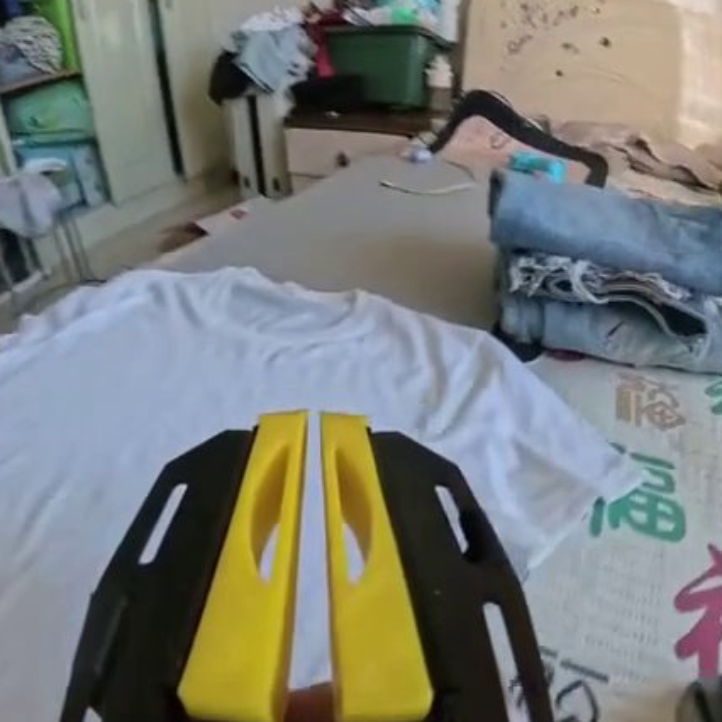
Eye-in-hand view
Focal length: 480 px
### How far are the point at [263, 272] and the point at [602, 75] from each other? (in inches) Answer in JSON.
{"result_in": 80.8}

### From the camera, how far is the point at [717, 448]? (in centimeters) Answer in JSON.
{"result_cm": 46.6}

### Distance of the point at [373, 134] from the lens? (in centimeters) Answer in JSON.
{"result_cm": 196.2}

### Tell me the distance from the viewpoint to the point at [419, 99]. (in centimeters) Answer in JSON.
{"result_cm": 215.7}

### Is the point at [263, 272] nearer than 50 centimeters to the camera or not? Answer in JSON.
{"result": false}

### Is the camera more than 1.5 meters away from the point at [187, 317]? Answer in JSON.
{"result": false}

